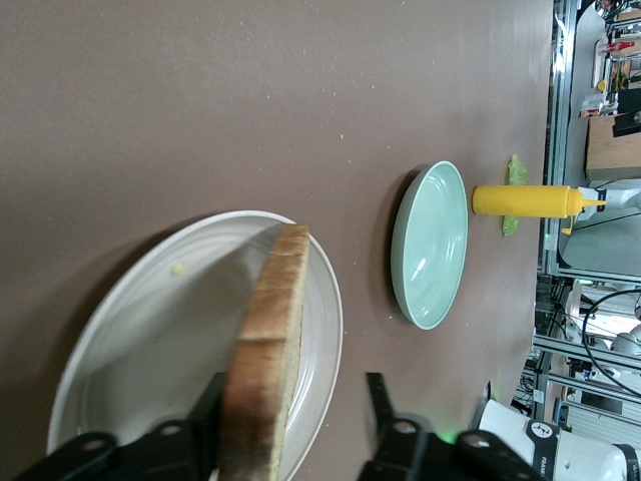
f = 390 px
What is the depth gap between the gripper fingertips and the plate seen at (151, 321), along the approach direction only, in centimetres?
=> 4.3 cm.
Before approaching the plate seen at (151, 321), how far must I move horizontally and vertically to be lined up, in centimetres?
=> 8.1 cm left, then 1.8 cm up.
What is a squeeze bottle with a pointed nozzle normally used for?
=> It is used for dispensing sauces or condiments.
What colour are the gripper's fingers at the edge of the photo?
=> Black
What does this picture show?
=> A gripper is over a table with a slice of bread above a white plate, a small pale green dish, a yellow squeeze bottle and a lettuce-like leaf, with robot equipment in the background.
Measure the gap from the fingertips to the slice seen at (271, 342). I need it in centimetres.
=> 4.1 cm.
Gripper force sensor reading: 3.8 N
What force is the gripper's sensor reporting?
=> 3.8 N
